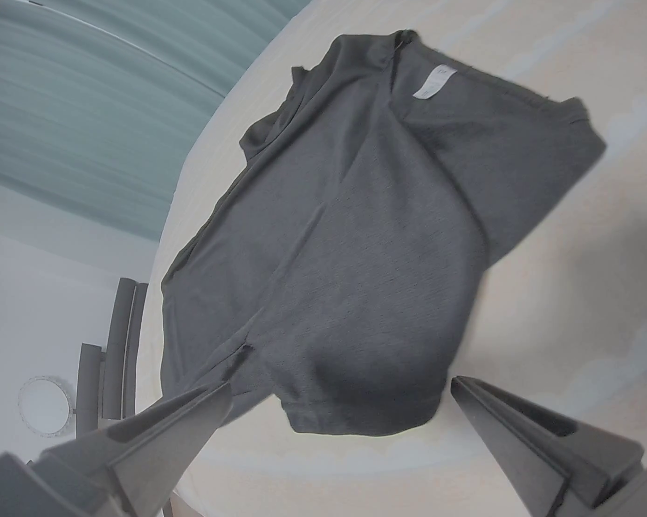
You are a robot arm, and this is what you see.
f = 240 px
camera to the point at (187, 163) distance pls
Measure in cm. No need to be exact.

106

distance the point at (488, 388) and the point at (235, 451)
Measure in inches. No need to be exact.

9

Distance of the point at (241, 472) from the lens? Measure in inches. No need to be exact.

6

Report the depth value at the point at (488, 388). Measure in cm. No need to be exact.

7

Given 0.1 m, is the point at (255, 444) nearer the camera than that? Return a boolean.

false

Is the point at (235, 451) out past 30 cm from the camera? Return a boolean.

false

